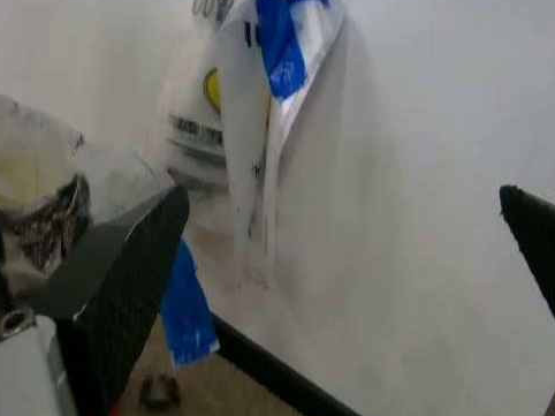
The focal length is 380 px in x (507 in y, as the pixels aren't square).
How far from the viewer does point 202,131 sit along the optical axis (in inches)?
22.56

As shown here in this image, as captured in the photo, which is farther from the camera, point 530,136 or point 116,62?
point 116,62

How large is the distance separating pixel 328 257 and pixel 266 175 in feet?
0.502

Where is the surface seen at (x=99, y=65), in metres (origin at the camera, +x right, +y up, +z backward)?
(-0.332, 0.202, -0.716)

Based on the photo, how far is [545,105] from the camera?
41.3 cm

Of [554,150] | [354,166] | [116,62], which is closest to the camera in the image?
[554,150]

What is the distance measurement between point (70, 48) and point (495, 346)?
2.718 ft

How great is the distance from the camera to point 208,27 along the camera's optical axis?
1.790 feet

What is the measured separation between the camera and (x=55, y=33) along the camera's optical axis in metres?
0.755

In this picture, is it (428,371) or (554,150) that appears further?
(428,371)

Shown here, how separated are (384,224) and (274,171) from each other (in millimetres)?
170

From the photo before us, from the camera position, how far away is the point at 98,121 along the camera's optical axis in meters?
0.741

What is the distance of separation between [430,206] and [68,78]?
2.301 ft

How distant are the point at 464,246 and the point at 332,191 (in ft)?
0.624

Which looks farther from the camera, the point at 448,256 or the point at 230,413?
the point at 230,413

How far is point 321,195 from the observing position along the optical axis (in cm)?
56.2

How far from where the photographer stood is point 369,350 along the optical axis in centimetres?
57.0

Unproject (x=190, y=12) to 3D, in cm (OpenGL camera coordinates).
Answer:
(-13.3, 22.7, -57.8)

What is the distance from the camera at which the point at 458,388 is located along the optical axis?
0.519 m

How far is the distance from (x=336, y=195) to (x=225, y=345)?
0.989 ft

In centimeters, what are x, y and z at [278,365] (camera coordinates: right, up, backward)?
(0.2, -20.1, -64.8)

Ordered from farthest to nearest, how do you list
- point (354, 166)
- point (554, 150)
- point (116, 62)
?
point (116, 62)
point (354, 166)
point (554, 150)

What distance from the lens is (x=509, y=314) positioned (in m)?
0.472
